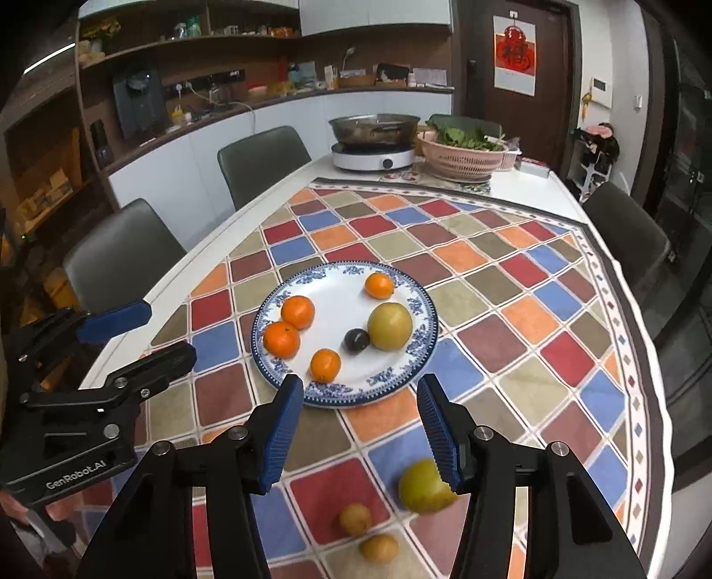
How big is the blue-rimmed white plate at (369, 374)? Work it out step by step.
Physical size ≈ 21.3 cm
Edges: (251, 333), (437, 333)
Size in the image = 437 − 251 = 186 px
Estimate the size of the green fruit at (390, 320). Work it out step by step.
Physical size ≈ 4.9 cm
Edges: (390, 302), (390, 350)
Size in the image = 350 − 302 = 48 px
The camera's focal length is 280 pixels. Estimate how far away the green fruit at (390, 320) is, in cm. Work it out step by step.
Distance = focal length × physical size / size in the image = 280 × 4.9 / 48 = 28.6 cm
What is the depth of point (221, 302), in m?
0.37
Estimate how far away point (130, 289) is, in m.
0.60
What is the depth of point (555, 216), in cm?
50.8
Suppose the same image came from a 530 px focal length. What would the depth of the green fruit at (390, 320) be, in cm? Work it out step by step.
Distance = focal length × physical size / size in the image = 530 × 4.9 / 48 = 54.1 cm
